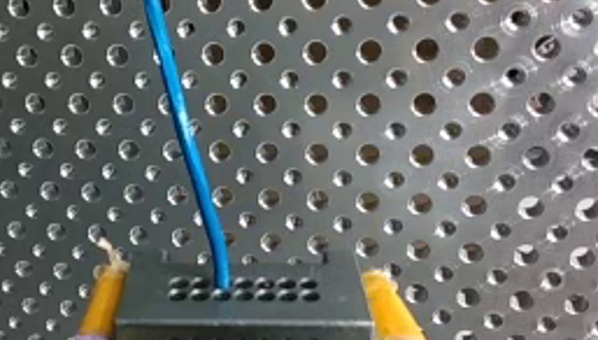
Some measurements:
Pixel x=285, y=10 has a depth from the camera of 262 millimeters.
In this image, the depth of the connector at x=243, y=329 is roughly 110 millimeters.
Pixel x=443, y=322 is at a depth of 297 millimeters.
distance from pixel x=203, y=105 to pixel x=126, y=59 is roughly 37 millimeters
